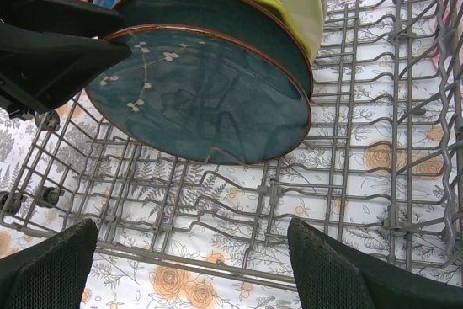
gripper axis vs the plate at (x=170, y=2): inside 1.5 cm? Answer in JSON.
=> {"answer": false}
